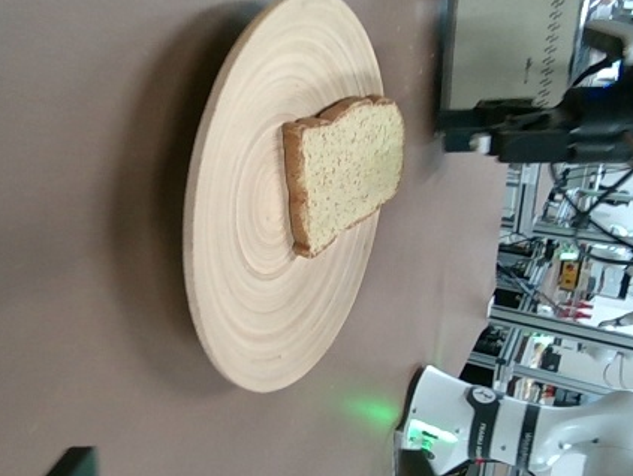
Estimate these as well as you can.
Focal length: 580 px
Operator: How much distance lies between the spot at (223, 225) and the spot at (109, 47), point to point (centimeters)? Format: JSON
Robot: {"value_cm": 13.2}
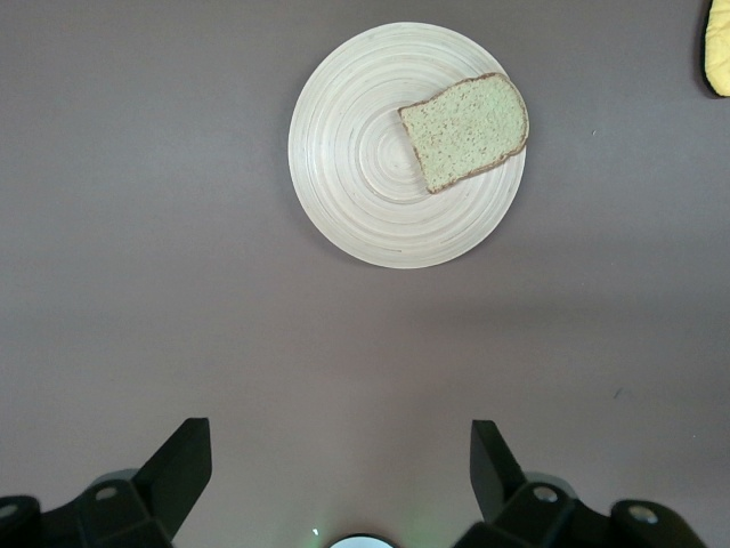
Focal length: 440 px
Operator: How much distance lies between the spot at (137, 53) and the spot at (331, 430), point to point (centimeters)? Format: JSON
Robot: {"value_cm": 59.6}
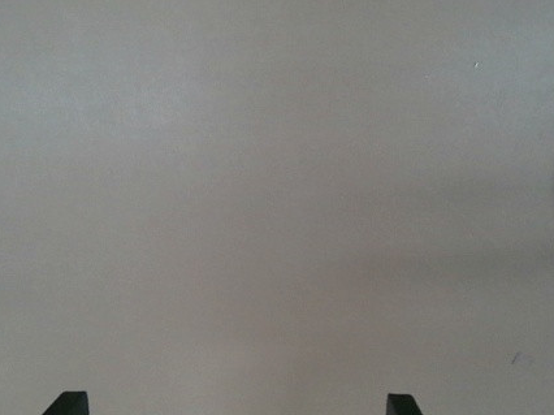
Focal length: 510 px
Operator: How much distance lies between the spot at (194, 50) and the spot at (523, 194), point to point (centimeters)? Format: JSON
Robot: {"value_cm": 43.6}
